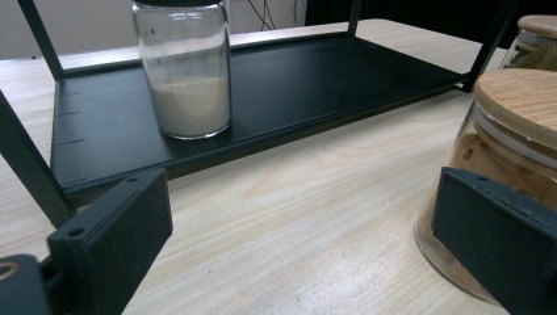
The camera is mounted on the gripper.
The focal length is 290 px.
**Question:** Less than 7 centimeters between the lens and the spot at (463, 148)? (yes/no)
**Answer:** No.

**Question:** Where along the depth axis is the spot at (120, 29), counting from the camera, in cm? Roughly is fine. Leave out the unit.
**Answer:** 149

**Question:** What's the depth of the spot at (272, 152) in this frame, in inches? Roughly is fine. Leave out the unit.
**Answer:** 8

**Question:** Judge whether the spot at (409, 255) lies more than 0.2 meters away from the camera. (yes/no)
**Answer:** No.

